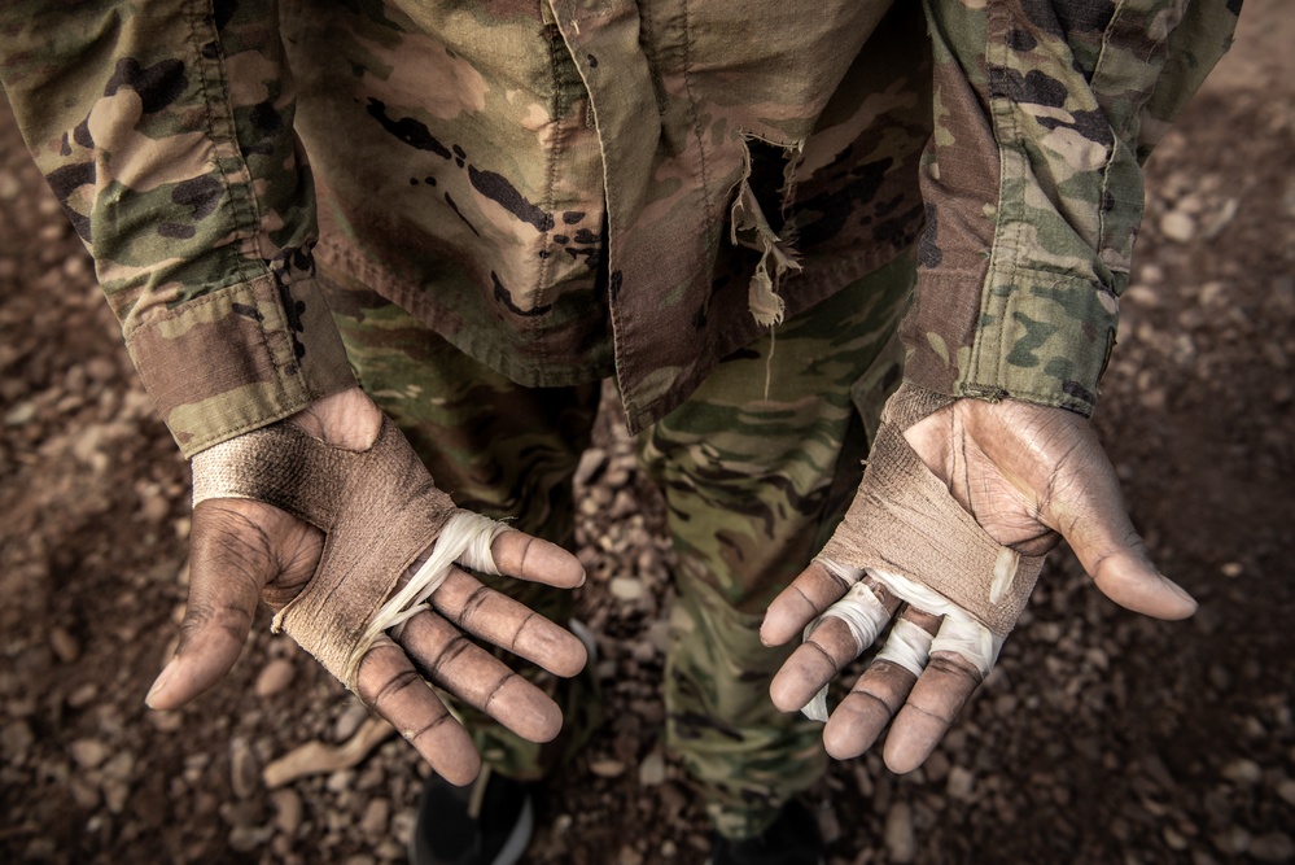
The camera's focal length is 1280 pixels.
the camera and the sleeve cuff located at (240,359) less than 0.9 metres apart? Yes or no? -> Yes.
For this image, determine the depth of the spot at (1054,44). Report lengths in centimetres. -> About 62.7 centimetres.
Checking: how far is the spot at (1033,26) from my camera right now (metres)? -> About 0.628 metres.
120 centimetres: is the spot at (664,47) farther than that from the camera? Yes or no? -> No.
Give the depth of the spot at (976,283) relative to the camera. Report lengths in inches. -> About 26.1 inches.
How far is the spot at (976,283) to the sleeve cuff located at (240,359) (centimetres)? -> About 37.8 centimetres.
